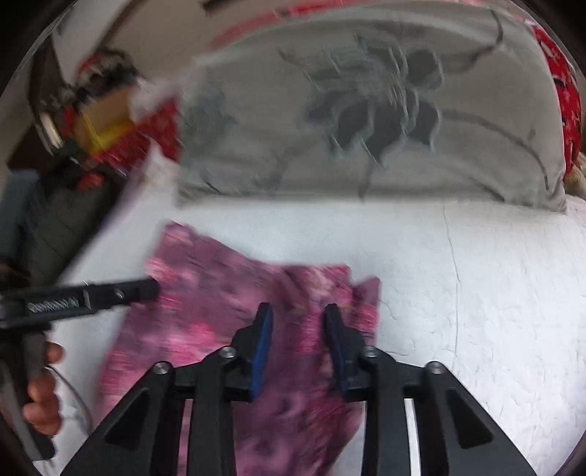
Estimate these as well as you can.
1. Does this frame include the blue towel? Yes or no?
no
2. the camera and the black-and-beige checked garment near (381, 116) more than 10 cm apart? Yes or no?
I don't see the black-and-beige checked garment anywhere in the frame.
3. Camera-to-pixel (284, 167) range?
about 26.0 cm
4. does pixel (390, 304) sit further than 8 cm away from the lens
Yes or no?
yes
